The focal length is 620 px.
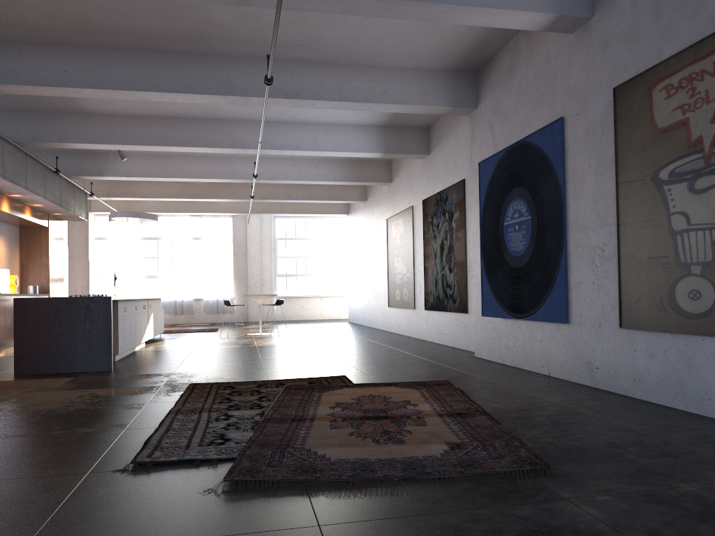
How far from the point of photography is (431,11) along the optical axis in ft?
18.3

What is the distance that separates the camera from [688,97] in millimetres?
4555

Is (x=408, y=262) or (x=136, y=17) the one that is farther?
(x=408, y=262)

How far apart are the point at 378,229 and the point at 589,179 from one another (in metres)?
10.1

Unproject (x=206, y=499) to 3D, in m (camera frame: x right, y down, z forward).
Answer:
(-0.82, 1.00, 2.85)

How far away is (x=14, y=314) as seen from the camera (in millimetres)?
7725

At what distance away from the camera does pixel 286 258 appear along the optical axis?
73.5 feet

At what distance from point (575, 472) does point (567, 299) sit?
11.0ft

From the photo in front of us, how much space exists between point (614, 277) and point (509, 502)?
332 cm

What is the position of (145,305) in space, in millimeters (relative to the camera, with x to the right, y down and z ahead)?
(-4499, 450, 11678)

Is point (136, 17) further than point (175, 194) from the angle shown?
No

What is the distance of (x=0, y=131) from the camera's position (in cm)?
982

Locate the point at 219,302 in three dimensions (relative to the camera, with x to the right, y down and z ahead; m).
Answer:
(-5.67, 0.73, 21.34)

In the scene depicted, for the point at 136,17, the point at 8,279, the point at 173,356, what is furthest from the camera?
the point at 8,279

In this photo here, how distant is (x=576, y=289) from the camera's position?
6.13 metres

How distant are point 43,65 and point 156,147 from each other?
10.3 ft

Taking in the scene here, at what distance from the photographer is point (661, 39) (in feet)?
15.9

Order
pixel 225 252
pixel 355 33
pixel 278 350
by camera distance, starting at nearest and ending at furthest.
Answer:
pixel 355 33
pixel 278 350
pixel 225 252

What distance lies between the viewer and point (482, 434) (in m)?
3.91

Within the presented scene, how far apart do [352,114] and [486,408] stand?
6932mm

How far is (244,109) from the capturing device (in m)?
10.1

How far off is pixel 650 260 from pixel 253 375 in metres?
4.49

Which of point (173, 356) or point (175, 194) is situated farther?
point (175, 194)
